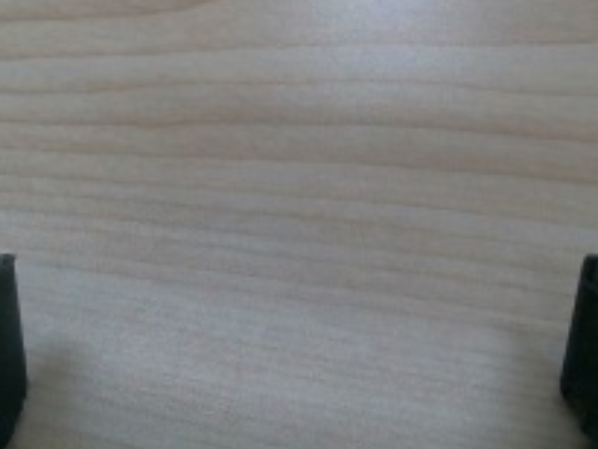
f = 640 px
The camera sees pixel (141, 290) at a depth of 4.2 inches.
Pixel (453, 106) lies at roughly 5.2 inches from the camera.
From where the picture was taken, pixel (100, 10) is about 5.4 inches away.
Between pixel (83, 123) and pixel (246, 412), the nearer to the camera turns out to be pixel (246, 412).
